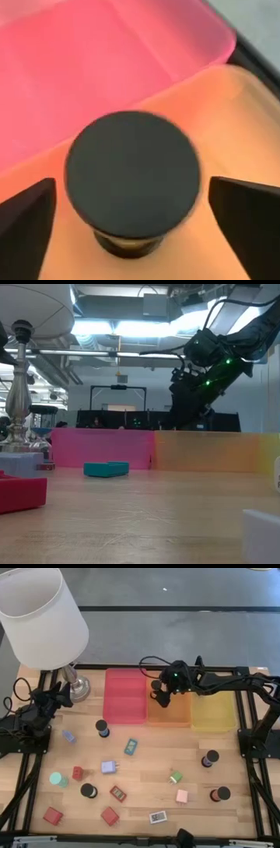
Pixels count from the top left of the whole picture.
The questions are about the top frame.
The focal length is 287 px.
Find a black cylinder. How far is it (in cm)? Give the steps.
Pixel: (132, 178)
Endpoints: (84, 128), (177, 226)
Size in the image = √((177 − 84)² + (226 − 128)²) = 135 px
Actual size ≈ 4.6 cm
Depth = focal length × actual size ÷ size in the image = 287 × 4.6 ÷ 135 = 9.8 cm
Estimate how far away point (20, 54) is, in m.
0.253
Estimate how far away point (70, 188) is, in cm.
9.5
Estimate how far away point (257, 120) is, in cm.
16.2
